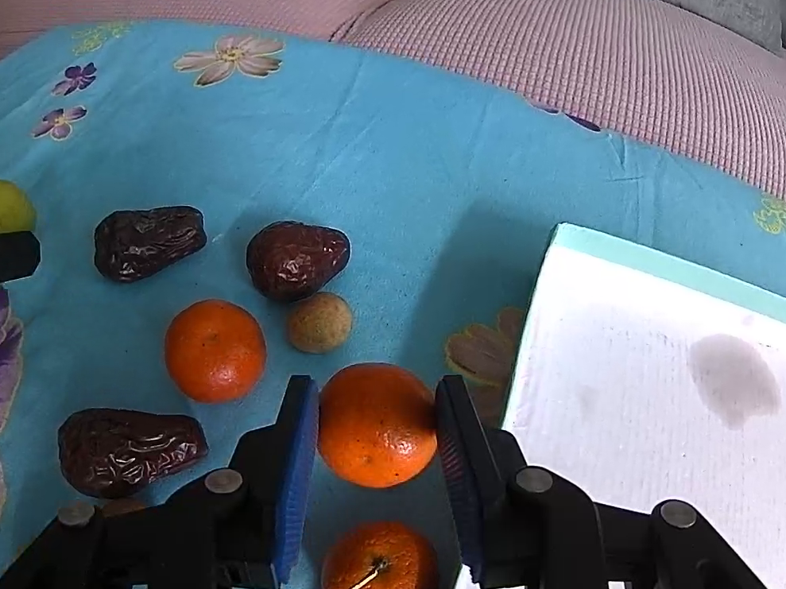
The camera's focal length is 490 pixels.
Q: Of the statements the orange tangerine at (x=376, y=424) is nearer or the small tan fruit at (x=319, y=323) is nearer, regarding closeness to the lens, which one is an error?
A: The small tan fruit is nearer.
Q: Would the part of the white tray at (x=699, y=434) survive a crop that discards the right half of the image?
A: No.
